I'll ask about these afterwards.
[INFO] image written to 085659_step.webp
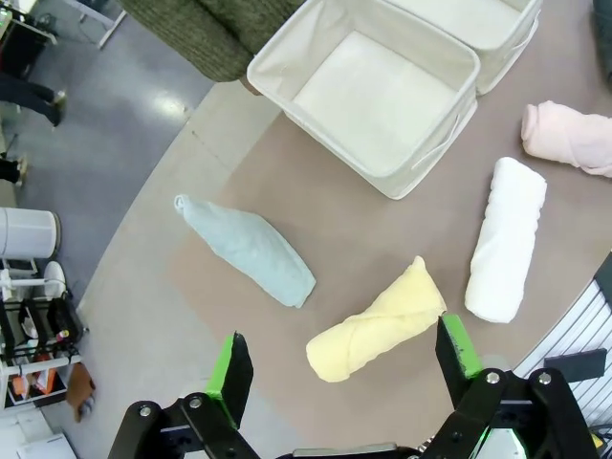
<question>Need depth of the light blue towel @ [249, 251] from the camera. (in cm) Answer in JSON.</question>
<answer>{"value_cm": 50.2}</answer>
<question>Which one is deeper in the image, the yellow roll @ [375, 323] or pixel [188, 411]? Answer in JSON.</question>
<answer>{"value": "yellow roll @ [375, 323]"}</answer>
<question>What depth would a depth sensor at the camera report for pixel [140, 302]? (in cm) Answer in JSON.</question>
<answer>{"value_cm": 191.4}</answer>
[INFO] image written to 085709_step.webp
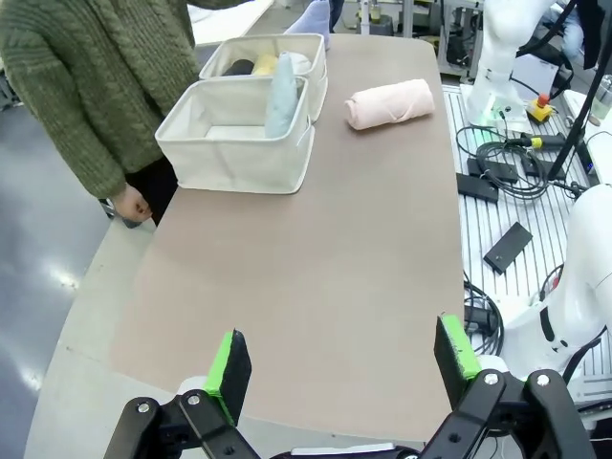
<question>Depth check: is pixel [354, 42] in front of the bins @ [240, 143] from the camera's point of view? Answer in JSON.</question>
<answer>{"value": false}</answer>
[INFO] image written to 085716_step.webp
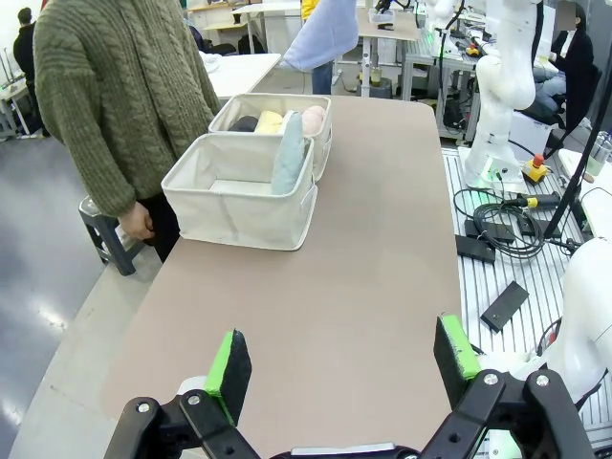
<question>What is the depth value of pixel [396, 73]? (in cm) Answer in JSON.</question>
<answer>{"value_cm": 278.9}</answer>
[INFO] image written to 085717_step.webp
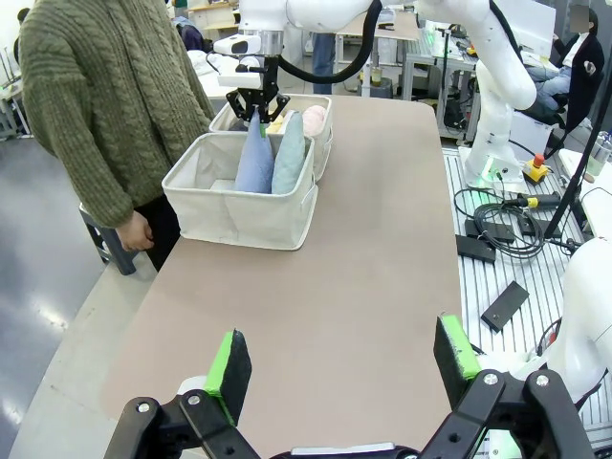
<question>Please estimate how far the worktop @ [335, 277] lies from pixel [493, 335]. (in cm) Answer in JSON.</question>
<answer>{"value_cm": 40.0}</answer>
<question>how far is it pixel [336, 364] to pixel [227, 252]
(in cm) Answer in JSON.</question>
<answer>{"value_cm": 32.2}</answer>
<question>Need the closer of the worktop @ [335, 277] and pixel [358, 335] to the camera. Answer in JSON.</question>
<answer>{"value": "pixel [358, 335]"}</answer>
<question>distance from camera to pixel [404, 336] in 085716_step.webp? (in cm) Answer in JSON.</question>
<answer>{"value_cm": 55.2}</answer>
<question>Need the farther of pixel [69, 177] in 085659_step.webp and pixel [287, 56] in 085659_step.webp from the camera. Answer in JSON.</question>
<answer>{"value": "pixel [69, 177] in 085659_step.webp"}</answer>
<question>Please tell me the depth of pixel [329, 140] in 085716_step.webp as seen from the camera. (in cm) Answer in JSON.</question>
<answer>{"value_cm": 90.6}</answer>
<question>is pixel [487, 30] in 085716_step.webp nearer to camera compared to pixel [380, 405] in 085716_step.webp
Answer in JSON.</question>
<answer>{"value": false}</answer>
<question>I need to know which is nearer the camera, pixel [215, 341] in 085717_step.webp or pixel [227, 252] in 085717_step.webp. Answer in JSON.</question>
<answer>{"value": "pixel [215, 341] in 085717_step.webp"}</answer>
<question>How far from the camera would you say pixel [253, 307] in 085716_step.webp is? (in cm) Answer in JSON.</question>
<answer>{"value_cm": 60.9}</answer>
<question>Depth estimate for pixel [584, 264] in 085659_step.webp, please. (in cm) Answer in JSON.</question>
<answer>{"value_cm": 40.9}</answer>
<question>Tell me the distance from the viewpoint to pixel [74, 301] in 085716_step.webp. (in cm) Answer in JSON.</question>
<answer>{"value_cm": 168.9}</answer>
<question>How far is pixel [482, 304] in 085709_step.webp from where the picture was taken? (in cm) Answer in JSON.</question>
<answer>{"value_cm": 65.0}</answer>
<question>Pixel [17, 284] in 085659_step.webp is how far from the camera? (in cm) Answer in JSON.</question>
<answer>{"value_cm": 190.8}</answer>
